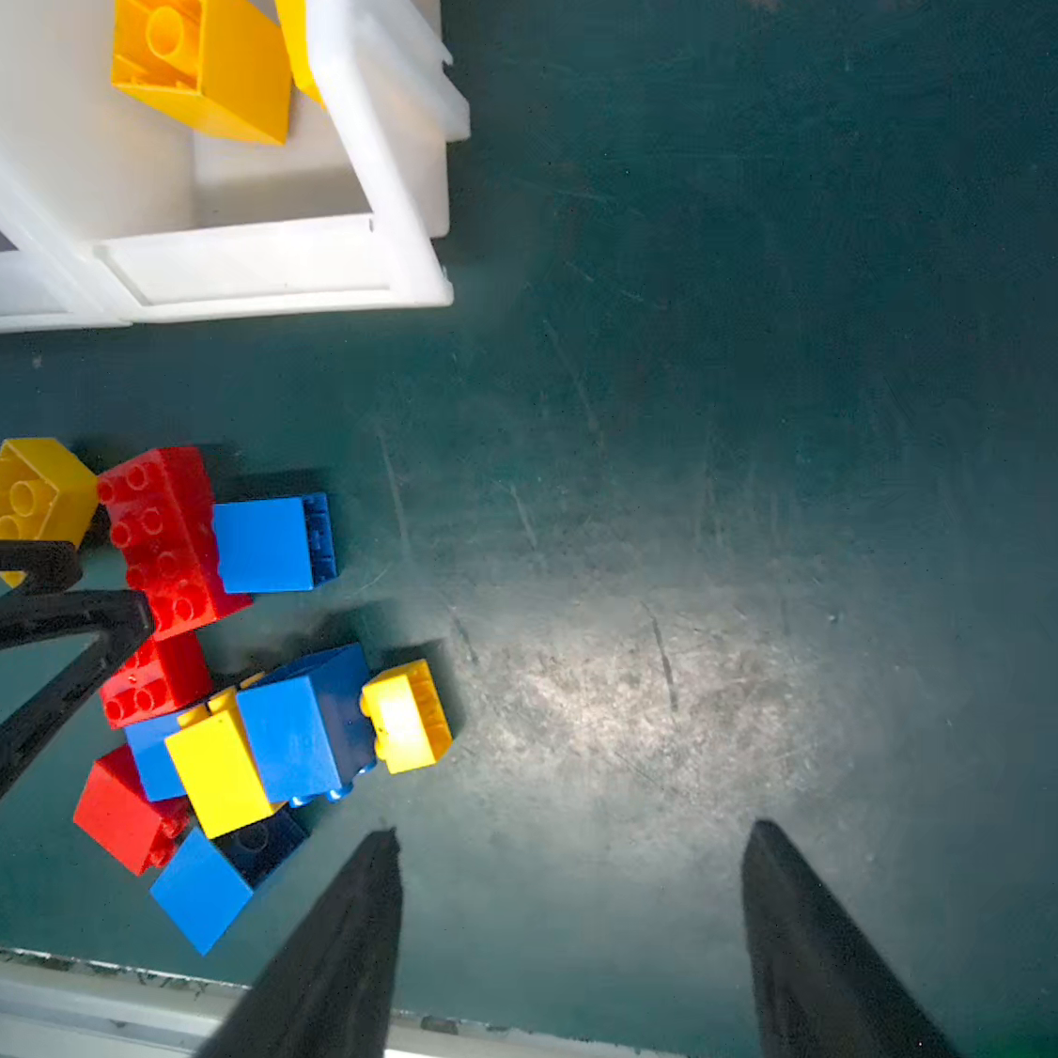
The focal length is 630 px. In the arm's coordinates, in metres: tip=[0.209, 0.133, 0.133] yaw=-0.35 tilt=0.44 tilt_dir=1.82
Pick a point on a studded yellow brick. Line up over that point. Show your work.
Studded yellow brick: at (400, 699)
Where the gripper would land: (645, 626)
Error right in the picture ~ -0.084 m
Error up in the picture ~ -0.026 m
Picture right, in the arm's axes = (cos(yaw), sin(yaw)) = (cos(-0.35), sin(-0.35)) = (0.939, -0.343)
Picture up, in the arm's axes = (-sin(yaw), cos(yaw)) = (0.343, 0.939)
Move = error right * picture right + error up * picture up = -0.084 * (0.939, -0.343) + (-0.026) * (0.343, 0.939) = (-0.088, 0.004) m
Target = tip + move = (0.209, 0.133) + (-0.088, 0.004) = (0.121, 0.137) m
Distance to move = sqrt((-0.088)**2 + 0.004**2) = 0.088 m
Lined up before moving (within 0.02 m)? 0.088 >= 0.02, so no
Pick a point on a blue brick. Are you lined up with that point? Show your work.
Blue brick: at (275, 547)
Where the gripper would land: (645, 626)
Error right in the picture ~ -0.132 m
Error up in the picture ~ 0.023 m
Picture right, in the arm's axes = (cos(yaw), sin(yaw)) = (cos(-0.35), sin(-0.35)) = (0.939, -0.343)
Picture up, in the arm's axes = (-sin(yaw), cos(yaw)) = (0.343, 0.939)
Move = error right * picture right + error up * picture up = -0.132 * (0.939, -0.343) + 0.023 * (0.343, 0.939) = (-0.116, 0.067) m
Target = tip + move = (0.209, 0.133) + (-0.116, 0.067) = (0.093, 0.200) m
Distance to move = sqrt((-0.116)**2 + 0.067**2) = 0.134 m
Lined up (within 0.02 m)? 0.134 >= 0.02, so no
